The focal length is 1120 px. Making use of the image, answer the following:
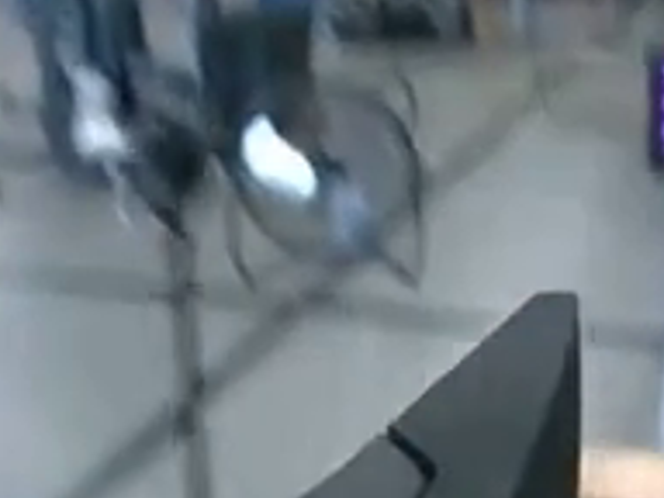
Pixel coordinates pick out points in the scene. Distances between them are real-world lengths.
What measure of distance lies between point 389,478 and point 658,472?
2.687ft

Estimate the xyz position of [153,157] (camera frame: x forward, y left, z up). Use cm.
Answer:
(404.7, 58.3, 32.2)

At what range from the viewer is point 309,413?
8.779ft

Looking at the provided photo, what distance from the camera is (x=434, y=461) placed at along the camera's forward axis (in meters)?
0.073

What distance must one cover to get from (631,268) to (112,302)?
4.859 ft

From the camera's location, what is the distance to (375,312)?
10.374 feet

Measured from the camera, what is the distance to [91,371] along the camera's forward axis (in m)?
2.911

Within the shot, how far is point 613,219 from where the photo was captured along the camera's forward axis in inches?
147.04

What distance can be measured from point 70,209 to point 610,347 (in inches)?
78.57

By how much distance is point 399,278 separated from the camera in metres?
3.363

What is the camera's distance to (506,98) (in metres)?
4.953

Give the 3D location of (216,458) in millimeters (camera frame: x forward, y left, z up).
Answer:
(2541, 227, -440)

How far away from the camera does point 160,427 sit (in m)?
2.644

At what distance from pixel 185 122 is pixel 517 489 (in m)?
4.033

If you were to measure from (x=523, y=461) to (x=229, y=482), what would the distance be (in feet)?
7.922

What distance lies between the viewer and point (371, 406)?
8.800ft

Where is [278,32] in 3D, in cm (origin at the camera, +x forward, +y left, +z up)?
(373.8, 16.1, 70.9)
